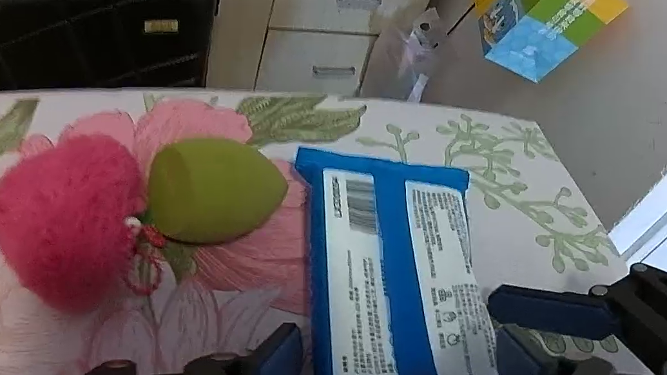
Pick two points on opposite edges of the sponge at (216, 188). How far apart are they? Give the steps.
True size ~ 4.0 cm
Edge pixels: (212, 245), (221, 137)
Size in the image = sqrt((221 - 212)**2 + (245 - 137)**2) = 108 px
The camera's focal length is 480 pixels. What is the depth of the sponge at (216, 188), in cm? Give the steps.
Depth = focal length * true size / size in the image = 480 * 4.0 / 108 = 17.8 cm
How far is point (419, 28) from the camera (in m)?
0.929
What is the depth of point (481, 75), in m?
0.838
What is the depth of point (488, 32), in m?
0.631
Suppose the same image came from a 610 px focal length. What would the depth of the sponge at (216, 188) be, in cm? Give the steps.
Depth = focal length * true size / size in the image = 610 * 4.0 / 108 = 22.6 cm
